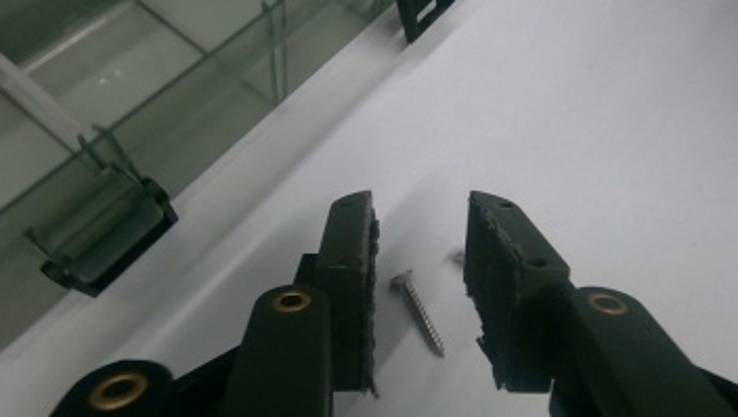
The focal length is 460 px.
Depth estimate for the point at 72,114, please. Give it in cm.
It's about 13.3 centimetres away.
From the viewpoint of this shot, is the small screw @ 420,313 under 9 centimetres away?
No.
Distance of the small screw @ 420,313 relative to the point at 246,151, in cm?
Looks like 7.0 centimetres.
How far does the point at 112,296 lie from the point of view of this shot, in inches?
Its depth is about 4.6 inches.
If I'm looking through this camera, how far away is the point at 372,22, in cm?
The point at 372,22 sits about 16.0 centimetres away.
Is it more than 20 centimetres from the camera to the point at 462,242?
No.
